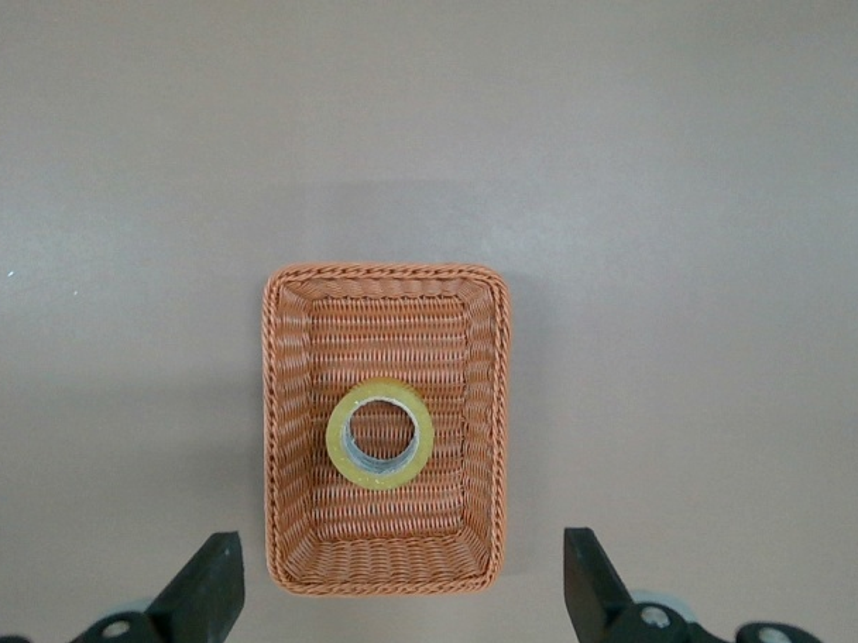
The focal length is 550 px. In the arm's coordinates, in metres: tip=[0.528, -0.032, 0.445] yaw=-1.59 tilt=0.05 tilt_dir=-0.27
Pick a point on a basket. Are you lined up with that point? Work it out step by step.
Basket: at (428, 327)
Where the gripper would land: (421, 367)
Error right in the picture ~ 0.008 m
Error up in the picture ~ 0.044 m
Picture right, in the arm's axes = (cos(yaw), sin(yaw)) = (cos(-1.59), sin(-1.59)) = (-0.019, -1.000)
Picture up, in the arm's axes = (-sin(yaw), cos(yaw)) = (1.000, -0.019)
Move = error right * picture right + error up * picture up = 0.008 * (-0.019, -1.000) + 0.044 * (1.000, -0.019) = (0.044, -0.009) m
Goal = tip + move = (0.528, -0.032) + (0.044, -0.009) = (0.572, -0.041) m
Length of the move = sqrt(0.044**2 + (-0.009)**2) = 0.045 m
Lined up (within 0.02 m)? 0.045 >= 0.02, so no
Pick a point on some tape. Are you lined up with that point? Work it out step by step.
Tape: at (371, 473)
Where the gripper would land: (421, 367)
Error right in the picture ~ -0.054 m
Error up in the picture ~ -0.106 m
Picture right, in the arm's axes = (cos(yaw), sin(yaw)) = (cos(-1.59), sin(-1.59)) = (-0.019, -1.000)
Picture up, in the arm's axes = (-sin(yaw), cos(yaw)) = (1.000, -0.019)
Move = error right * picture right + error up * picture up = -0.054 * (-0.019, -1.000) + (-0.106) * (1.000, -0.019) = (-0.105, 0.056) m
Goal = tip + move = (0.528, -0.032) + (-0.105, 0.056) = (0.423, 0.024) m
Length of the move = sqrt((-0.105)**2 + 0.056**2) = 0.119 m
Lined up (within 0.02 m)? 0.119 >= 0.02, so no
